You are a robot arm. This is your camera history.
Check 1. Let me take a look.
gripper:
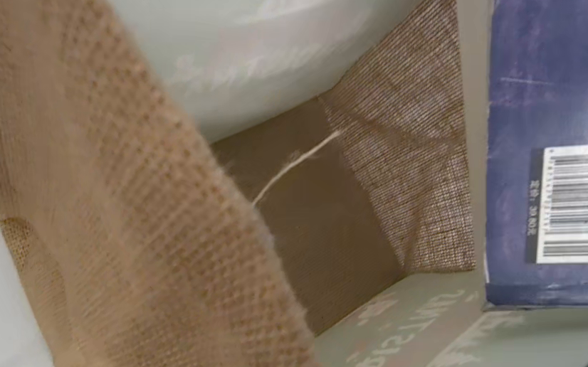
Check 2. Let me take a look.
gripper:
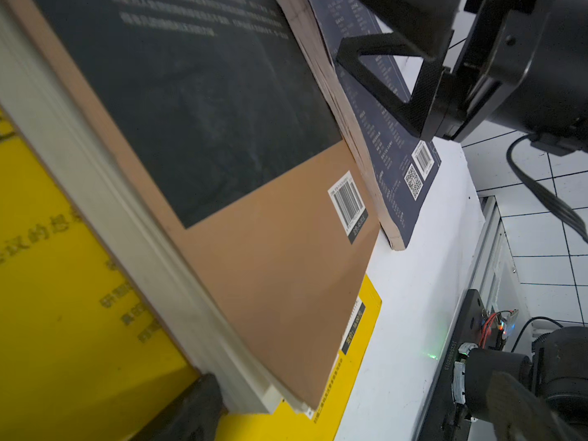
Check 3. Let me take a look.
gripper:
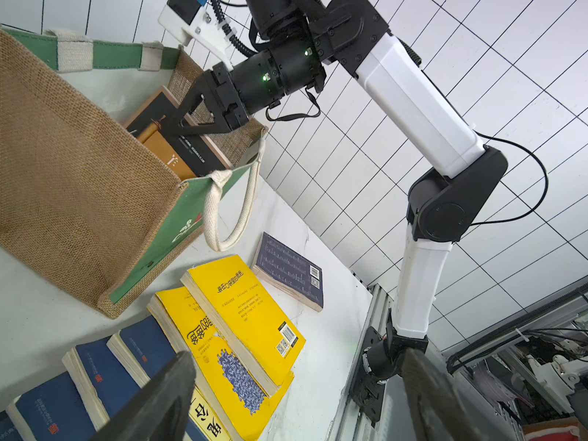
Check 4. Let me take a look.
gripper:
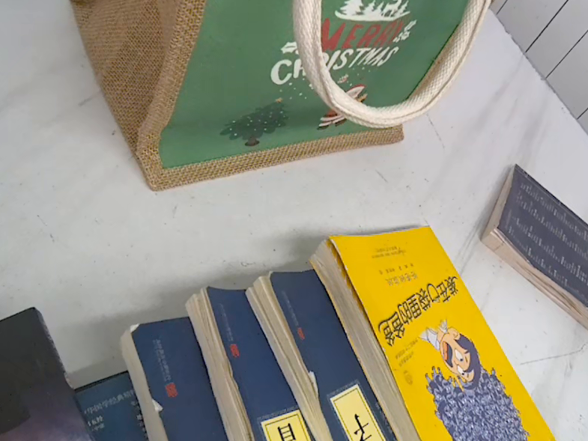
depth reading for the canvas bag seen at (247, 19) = 11.2 inches
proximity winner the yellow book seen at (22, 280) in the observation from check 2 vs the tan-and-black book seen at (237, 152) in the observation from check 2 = The yellow book
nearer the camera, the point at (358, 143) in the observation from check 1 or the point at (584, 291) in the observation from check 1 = The point at (584, 291) in the observation from check 1
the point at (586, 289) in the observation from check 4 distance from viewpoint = 18.6 inches
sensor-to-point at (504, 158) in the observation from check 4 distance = 22.1 inches
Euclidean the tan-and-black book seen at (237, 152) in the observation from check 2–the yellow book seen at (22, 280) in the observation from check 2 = 2.6 inches
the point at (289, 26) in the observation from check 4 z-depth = 11.8 inches
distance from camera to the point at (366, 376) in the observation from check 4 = 12.7 inches
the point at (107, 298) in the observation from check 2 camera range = 3.6 inches
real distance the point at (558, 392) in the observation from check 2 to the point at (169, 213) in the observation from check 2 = 10.8 inches
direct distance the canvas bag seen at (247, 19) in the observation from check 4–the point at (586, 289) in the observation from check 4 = 16.1 inches
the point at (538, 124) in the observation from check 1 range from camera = 5.8 inches
